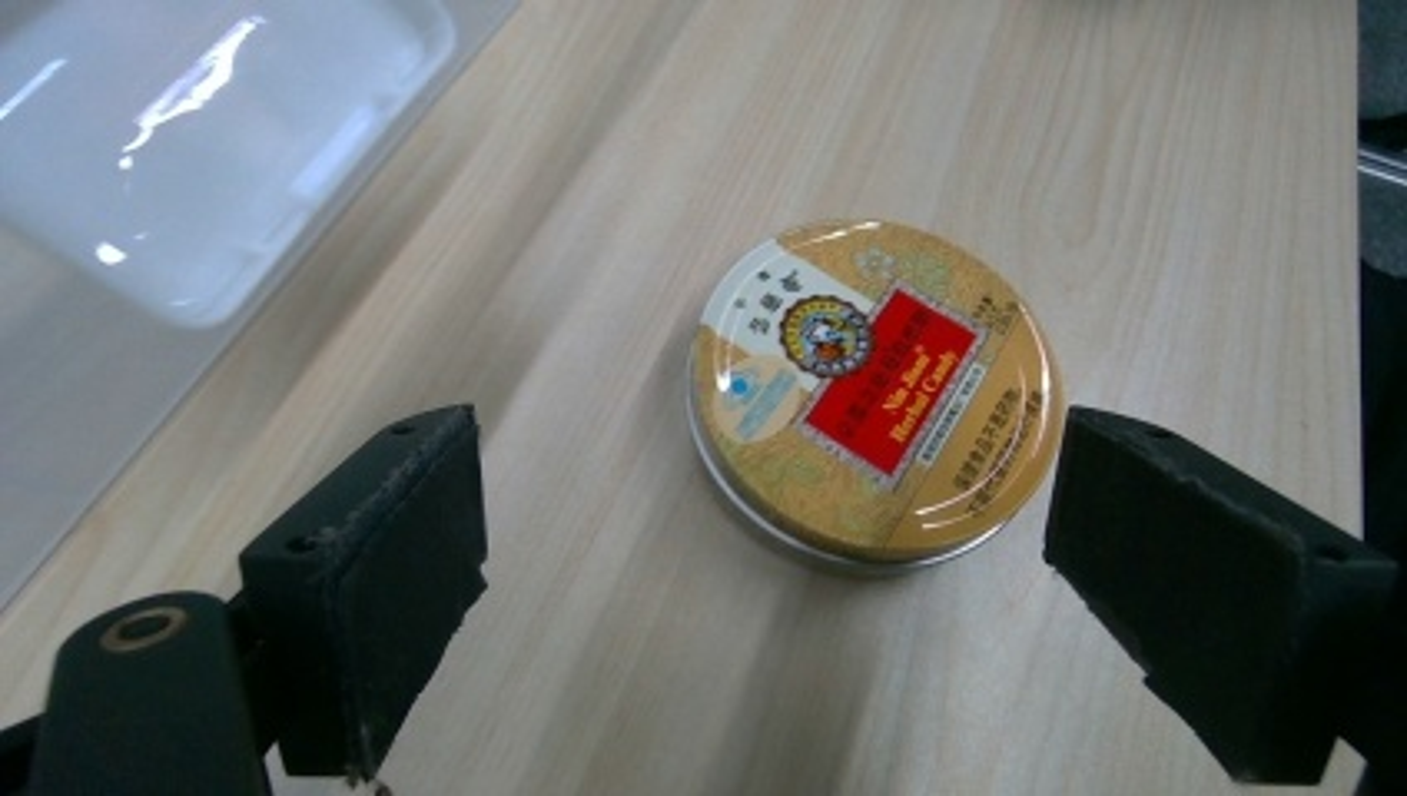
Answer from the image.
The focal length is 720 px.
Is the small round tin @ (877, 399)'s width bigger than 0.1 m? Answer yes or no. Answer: no
